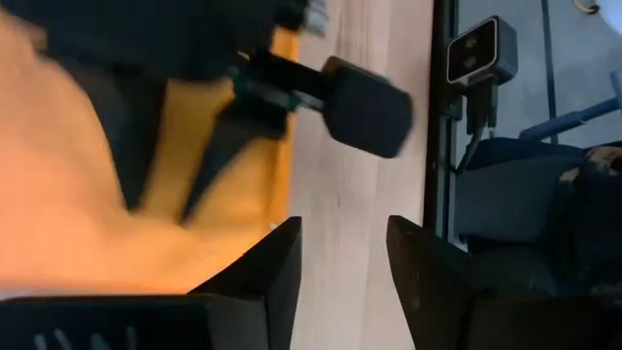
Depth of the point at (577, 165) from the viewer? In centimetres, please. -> Looks like 65.3 centimetres.
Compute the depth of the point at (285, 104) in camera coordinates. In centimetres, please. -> Maybe 14.9 centimetres.
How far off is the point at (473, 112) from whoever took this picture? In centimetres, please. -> Estimated at 25.4 centimetres.
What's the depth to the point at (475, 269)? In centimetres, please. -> The camera is 6.7 centimetres from the point at (475, 269).
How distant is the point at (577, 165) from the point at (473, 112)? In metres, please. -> Estimated: 0.583 metres.
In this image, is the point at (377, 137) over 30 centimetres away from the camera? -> Nope.
